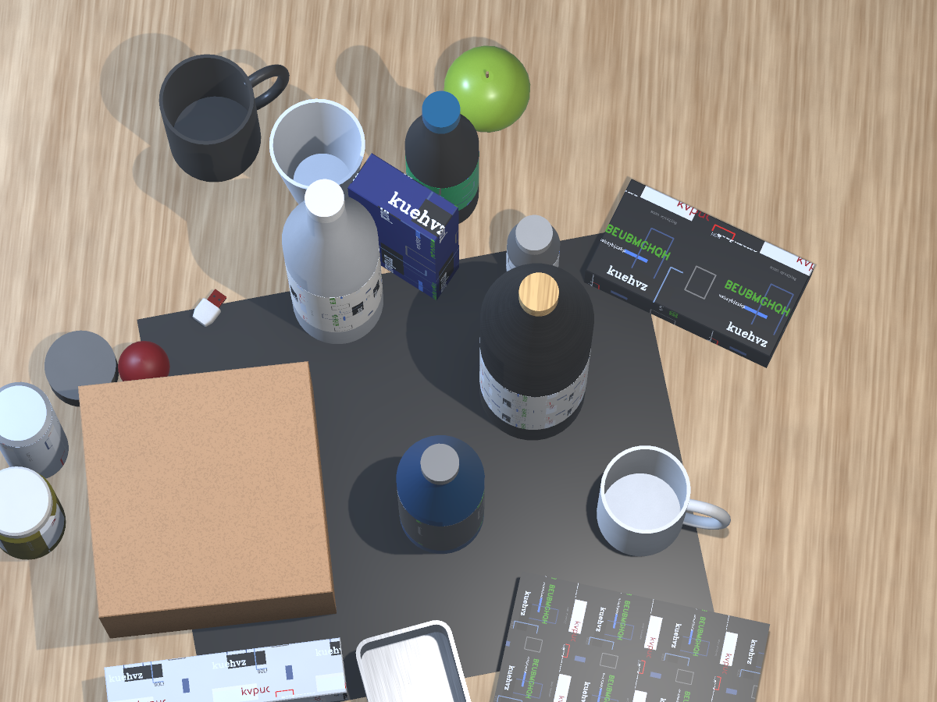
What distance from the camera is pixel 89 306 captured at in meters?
3.125

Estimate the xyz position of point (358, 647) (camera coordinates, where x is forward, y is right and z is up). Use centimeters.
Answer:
(301.4, -8.9, -23.9)

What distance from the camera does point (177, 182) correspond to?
3151mm

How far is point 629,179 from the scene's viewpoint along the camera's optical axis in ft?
10.339

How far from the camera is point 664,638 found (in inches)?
119.25

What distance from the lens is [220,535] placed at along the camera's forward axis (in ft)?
9.763

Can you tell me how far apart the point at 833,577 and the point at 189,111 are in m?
0.668

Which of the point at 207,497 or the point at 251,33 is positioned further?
the point at 251,33

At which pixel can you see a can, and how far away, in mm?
[30, 430], 2961 mm

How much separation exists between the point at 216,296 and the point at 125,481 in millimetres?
210

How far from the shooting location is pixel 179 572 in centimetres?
296.9

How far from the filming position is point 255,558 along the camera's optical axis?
9.749ft

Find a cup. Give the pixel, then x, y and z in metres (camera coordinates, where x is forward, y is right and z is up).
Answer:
(316, 145), at (3.136, -0.127, 0.172)

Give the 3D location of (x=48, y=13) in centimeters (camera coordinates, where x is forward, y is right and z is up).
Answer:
(318.8, -35.8, 28.8)

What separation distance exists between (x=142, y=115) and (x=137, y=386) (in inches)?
10.99

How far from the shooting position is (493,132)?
316.2cm

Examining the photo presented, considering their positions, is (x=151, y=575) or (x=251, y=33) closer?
(x=151, y=575)

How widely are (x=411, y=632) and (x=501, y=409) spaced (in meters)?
0.195
